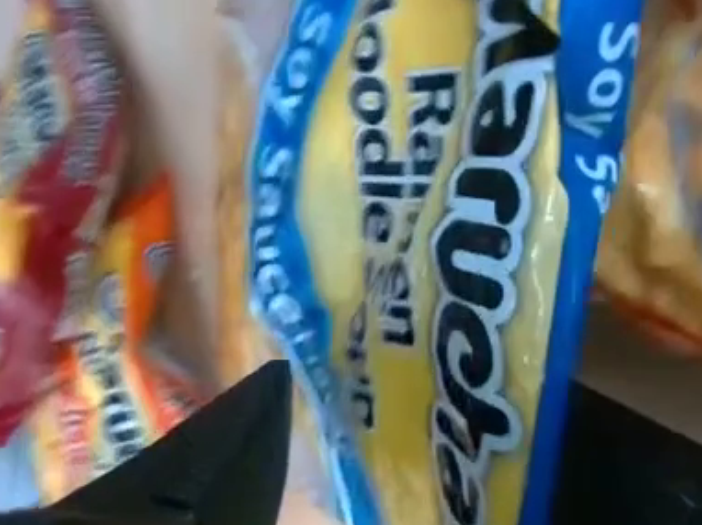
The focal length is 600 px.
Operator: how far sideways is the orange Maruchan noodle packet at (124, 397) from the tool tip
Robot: 0.080 m to the left.
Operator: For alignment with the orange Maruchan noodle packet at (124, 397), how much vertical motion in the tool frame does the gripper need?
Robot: 0.034 m down.
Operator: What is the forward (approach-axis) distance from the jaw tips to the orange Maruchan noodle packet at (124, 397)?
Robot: 0.057 m.
